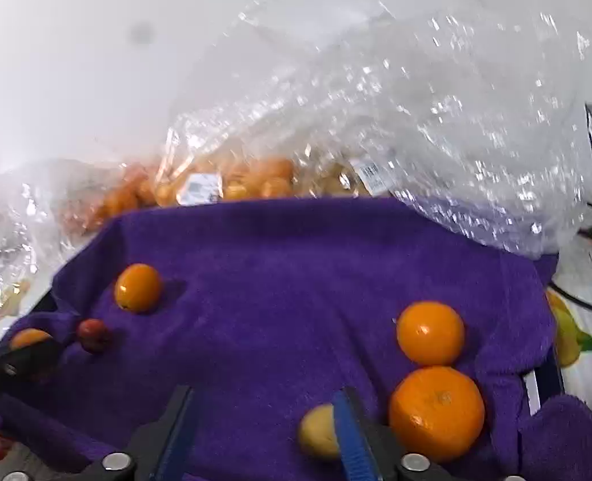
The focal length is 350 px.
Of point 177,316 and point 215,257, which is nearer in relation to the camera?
point 177,316

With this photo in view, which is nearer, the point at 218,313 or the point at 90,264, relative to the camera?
the point at 218,313

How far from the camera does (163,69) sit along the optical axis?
1.325ft

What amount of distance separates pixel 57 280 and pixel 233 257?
0.148 meters

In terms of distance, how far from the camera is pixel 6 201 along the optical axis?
284 mm

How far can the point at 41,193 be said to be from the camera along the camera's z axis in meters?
0.306

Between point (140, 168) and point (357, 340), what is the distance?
369 millimetres

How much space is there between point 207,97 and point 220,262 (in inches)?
8.17

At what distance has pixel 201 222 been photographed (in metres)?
0.285

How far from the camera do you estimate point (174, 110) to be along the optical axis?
377 mm

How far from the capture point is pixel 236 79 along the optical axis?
1.147 feet

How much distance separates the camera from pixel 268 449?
13.5cm

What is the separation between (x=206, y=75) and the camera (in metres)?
0.349

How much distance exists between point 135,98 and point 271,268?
13.97 inches

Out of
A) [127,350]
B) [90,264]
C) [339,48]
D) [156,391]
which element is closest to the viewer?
[156,391]

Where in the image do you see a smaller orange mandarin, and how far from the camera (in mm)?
(431, 332), 148 mm

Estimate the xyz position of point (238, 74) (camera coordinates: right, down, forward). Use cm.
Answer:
(-5.7, -18.1, 34.7)

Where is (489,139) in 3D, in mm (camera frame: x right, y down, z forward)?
(141, -79, 223)

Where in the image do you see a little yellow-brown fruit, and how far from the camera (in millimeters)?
[318, 432], 121 millimeters

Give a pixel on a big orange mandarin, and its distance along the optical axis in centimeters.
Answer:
(438, 413), 11.1 centimeters
